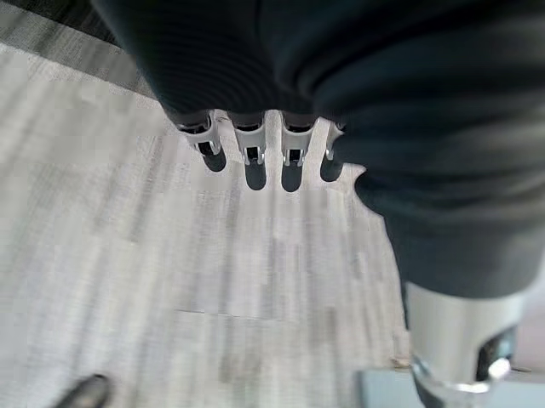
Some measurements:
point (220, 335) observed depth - 53.9 centimeters
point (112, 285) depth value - 48.5 centimeters
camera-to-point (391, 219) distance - 6.2 centimeters
